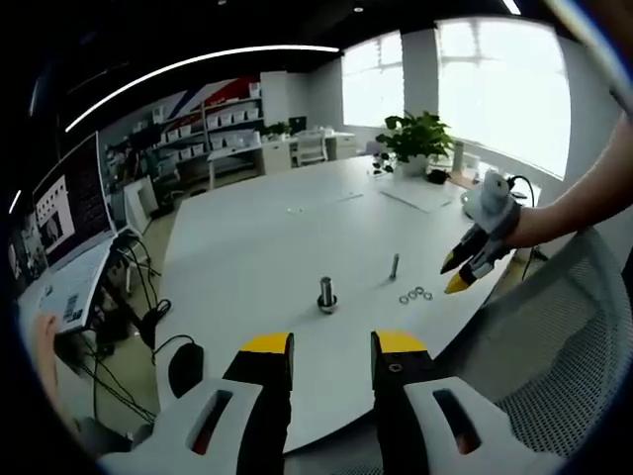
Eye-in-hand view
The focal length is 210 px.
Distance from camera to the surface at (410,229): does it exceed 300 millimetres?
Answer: yes
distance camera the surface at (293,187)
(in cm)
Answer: 93.1 centimetres
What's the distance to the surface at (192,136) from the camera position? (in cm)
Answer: 417.4 centimetres
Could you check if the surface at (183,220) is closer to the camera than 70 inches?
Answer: yes
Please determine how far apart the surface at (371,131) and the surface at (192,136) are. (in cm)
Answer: 453.0 centimetres
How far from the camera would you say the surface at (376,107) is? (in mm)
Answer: 3424 millimetres
